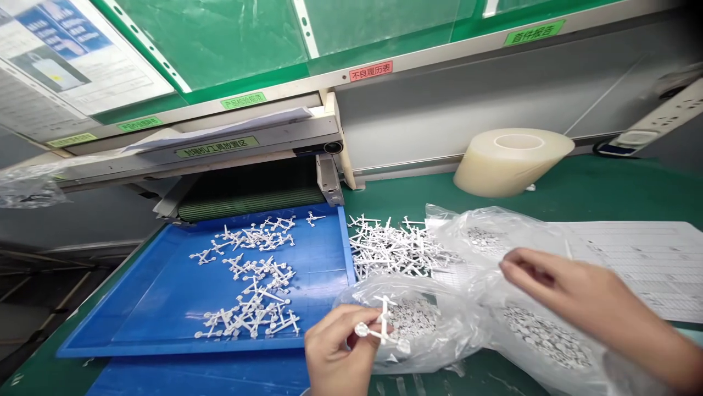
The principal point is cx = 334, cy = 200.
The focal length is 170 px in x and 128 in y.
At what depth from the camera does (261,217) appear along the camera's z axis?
0.569 m

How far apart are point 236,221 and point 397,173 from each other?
60.0 cm

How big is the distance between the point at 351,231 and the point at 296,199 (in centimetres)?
18.6

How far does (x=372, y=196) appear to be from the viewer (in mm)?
568

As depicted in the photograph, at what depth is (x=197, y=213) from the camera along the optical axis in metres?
0.460

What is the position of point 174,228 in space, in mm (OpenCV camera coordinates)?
(-521, 122, 565)

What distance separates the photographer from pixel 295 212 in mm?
548

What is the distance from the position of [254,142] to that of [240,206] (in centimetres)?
25.9

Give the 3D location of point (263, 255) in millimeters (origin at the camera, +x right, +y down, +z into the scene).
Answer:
(-193, 201, 470)

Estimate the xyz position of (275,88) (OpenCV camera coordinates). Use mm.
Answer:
(-108, -267, 313)

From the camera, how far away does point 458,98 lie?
1.533ft

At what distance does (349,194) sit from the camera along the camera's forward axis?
22.77 inches

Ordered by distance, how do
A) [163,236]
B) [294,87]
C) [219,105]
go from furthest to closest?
1. [163,236]
2. [219,105]
3. [294,87]

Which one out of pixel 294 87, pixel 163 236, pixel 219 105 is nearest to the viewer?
pixel 294 87

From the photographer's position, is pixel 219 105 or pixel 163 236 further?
pixel 163 236

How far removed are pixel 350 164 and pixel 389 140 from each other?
143 mm

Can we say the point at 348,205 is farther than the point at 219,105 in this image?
Yes

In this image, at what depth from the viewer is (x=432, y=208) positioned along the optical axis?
1.497 ft

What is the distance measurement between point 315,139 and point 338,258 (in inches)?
13.90

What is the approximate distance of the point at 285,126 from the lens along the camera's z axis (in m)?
0.238

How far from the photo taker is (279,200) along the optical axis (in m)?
0.431

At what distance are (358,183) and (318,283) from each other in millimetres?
415

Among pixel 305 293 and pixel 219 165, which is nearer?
pixel 219 165
